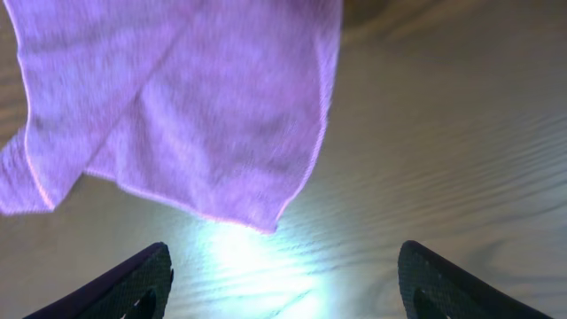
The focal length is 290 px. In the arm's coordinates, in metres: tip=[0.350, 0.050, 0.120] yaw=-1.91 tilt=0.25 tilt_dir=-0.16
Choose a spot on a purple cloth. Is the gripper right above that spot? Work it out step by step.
Purple cloth: at (180, 85)
Where the gripper would land: (289, 172)
Offset right in the image ≈ -0.081 m
Offset up in the image ≈ 0.066 m
Image right, in the arm's axes = (cos(yaw), sin(yaw)) = (cos(-1.91), sin(-1.91)) = (-0.333, -0.943)
Image up, in the arm's axes = (-sin(yaw), cos(yaw)) = (0.943, -0.333)
Move = offset right × image right + offset up × image up = -0.081 × (-0.333, -0.943) + 0.066 × (0.943, -0.333) = (0.089, 0.054) m
Goal = tip + move = (0.350, 0.050) + (0.089, 0.054) = (0.439, 0.104) m
Distance to move = √(0.089² + 0.054²) = 0.104 m
Lined up (within 0.02 m)? 0.104 ≥ 0.02, so no
